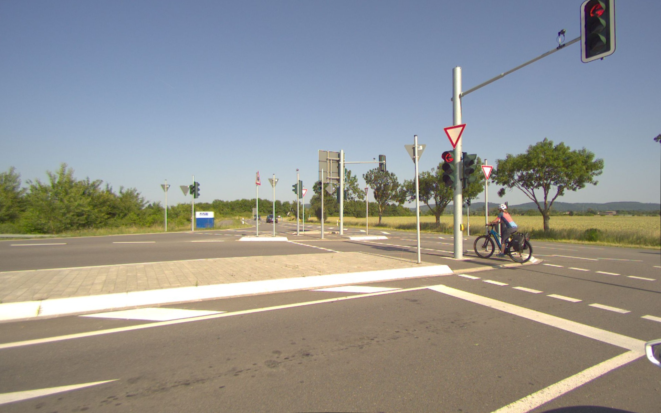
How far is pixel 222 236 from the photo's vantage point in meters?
17.1

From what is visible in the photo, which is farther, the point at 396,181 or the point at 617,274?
the point at 396,181

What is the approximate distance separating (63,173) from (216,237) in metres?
20.0

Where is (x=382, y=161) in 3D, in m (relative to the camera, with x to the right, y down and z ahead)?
(4.03, -3.72, 27.47)

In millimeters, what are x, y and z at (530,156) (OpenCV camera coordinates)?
(18478, -4693, 31730)

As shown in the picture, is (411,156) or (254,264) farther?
(411,156)

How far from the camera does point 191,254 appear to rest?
10.4m

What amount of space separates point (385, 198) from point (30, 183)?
4553 cm

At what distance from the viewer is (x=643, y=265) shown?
9.93 metres

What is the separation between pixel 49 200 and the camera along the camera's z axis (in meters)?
26.7

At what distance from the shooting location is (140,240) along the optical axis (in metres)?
13.5

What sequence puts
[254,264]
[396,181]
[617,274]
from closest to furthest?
[254,264] < [617,274] < [396,181]

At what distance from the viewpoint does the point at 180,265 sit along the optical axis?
24.2ft

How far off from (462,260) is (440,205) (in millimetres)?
37512

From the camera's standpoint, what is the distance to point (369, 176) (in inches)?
2274

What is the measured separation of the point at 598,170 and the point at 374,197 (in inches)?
1345

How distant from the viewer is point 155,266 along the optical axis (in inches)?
277

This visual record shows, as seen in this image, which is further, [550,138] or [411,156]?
[550,138]

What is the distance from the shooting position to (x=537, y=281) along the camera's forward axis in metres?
7.24

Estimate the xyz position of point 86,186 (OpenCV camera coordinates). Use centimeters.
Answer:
(-2361, -211, 3243)

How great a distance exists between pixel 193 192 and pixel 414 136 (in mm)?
20072

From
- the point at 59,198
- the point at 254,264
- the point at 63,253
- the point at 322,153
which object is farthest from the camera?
the point at 59,198

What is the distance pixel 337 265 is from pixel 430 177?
136 feet
